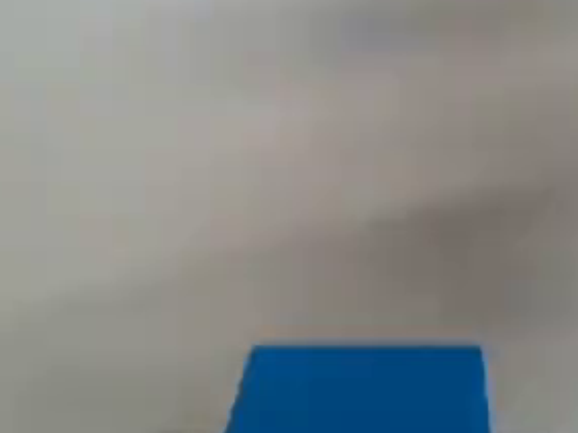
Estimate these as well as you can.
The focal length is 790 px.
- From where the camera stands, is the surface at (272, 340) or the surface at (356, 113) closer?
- It's the surface at (356, 113).
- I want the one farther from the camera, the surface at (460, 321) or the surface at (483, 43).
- The surface at (460, 321), I'd say.
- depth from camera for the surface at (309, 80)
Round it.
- Estimated at 27 centimetres.
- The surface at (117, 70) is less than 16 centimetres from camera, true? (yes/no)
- no
